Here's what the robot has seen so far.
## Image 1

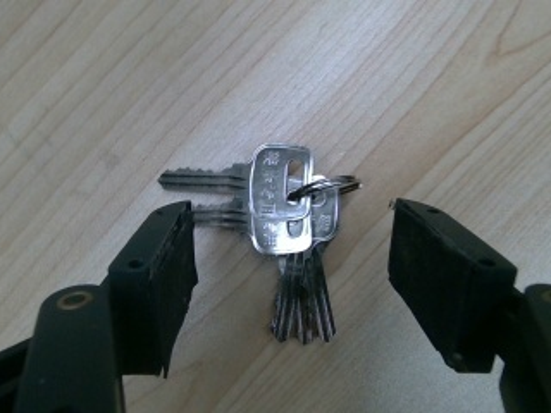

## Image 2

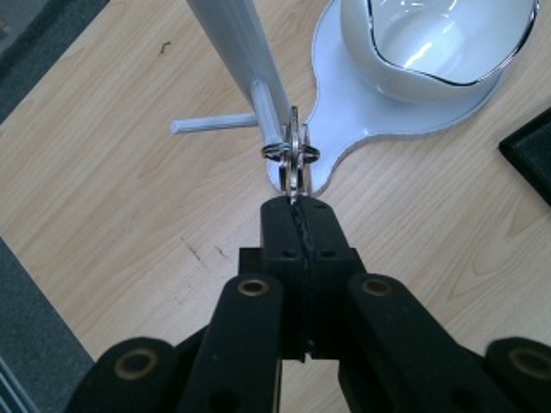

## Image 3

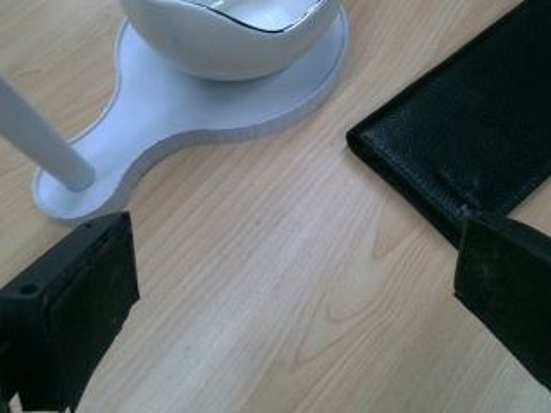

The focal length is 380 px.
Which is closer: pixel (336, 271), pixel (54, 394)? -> pixel (54, 394)
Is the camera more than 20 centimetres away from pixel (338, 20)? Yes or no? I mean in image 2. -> yes
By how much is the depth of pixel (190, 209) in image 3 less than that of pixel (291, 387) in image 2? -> 9.8 centimetres
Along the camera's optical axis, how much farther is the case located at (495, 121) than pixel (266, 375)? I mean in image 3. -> 3.7 centimetres
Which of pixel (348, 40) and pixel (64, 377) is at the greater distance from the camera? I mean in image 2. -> pixel (64, 377)
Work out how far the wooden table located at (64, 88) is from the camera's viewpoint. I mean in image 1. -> 12.8 centimetres
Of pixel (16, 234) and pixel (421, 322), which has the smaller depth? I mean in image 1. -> pixel (421, 322)
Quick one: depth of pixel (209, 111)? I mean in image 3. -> 24.1 centimetres
